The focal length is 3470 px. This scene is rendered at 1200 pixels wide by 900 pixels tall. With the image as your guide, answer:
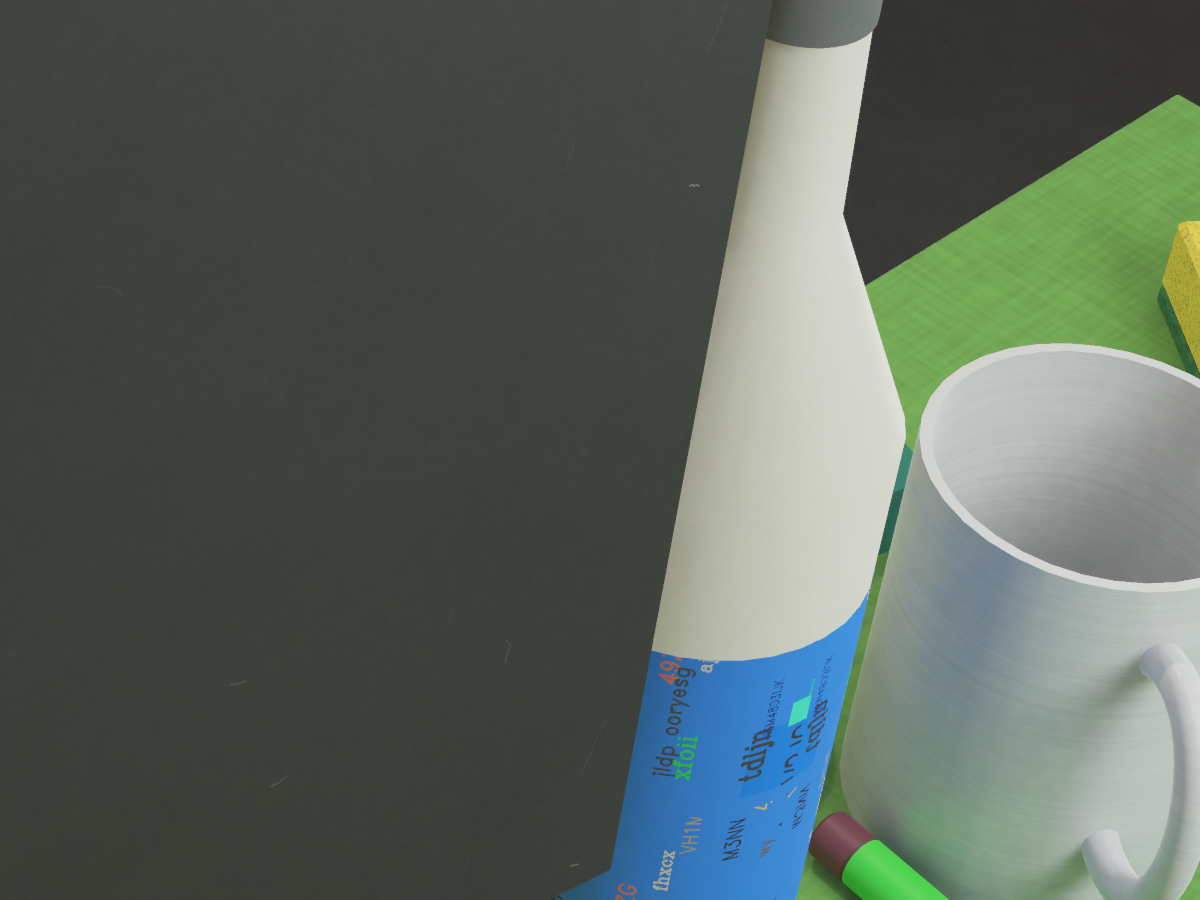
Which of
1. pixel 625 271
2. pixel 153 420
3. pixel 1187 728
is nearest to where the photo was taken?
pixel 153 420

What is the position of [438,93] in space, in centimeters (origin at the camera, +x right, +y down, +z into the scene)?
(-2.4, -5.3, 51.2)

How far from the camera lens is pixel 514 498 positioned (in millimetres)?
584

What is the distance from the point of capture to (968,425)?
2.832 ft

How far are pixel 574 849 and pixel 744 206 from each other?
0.417 ft

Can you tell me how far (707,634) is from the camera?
70.0cm

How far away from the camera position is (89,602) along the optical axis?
530 millimetres

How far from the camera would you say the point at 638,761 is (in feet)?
2.376

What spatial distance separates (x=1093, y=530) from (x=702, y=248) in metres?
0.343

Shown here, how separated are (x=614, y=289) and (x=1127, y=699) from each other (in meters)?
0.291

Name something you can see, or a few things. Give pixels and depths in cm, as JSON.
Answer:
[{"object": "mug", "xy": [1031, 657], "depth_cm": 81.2}]

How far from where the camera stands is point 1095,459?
882 millimetres

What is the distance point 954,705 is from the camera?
833 mm

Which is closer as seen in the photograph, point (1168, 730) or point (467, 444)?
point (467, 444)

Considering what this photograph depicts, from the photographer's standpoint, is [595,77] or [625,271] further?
[625,271]

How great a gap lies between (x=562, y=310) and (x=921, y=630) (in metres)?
0.292

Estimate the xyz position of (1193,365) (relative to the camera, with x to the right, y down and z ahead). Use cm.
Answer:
(17.8, -2.5, 104.0)

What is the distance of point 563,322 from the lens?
564 millimetres
